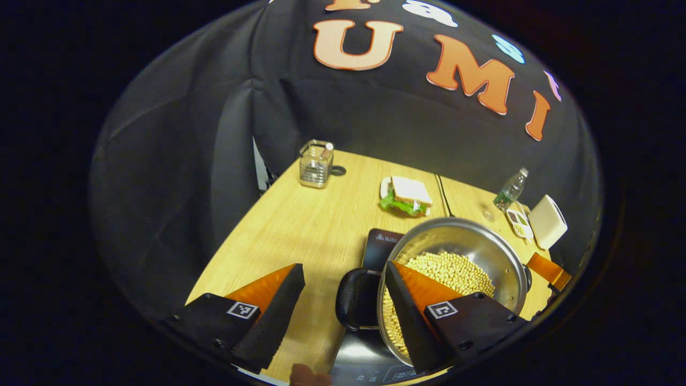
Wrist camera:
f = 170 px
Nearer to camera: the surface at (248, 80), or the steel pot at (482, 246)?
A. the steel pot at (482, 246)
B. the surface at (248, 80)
A. the steel pot at (482, 246)
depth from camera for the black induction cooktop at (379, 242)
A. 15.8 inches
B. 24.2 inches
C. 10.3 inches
C. 10.3 inches
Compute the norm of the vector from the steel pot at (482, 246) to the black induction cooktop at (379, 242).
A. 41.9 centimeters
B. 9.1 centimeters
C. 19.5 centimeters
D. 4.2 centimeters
C. 19.5 centimeters
